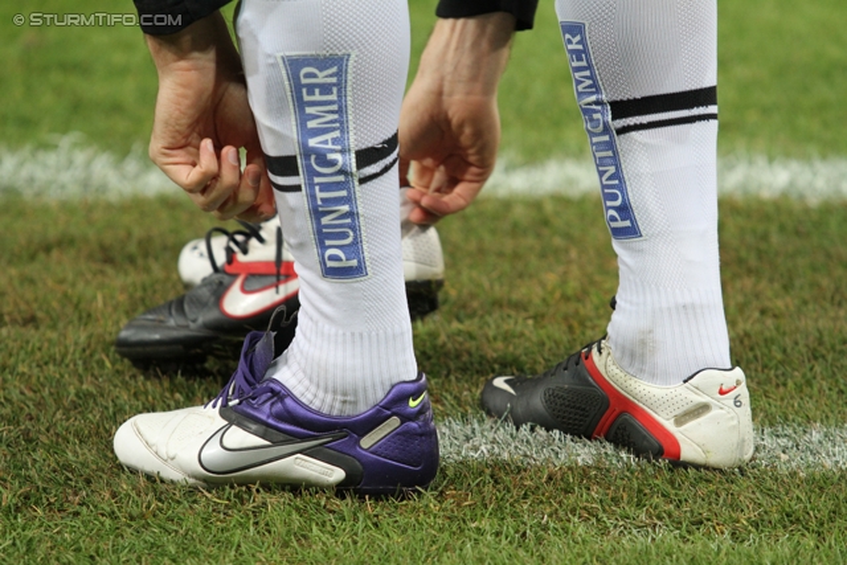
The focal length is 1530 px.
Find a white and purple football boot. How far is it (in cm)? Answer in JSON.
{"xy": [286, 438], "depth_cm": 135.8}
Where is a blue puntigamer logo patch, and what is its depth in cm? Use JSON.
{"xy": [327, 160], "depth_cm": 127.5}
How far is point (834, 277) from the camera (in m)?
2.01
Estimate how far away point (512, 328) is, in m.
1.82
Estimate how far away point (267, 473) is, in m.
1.36
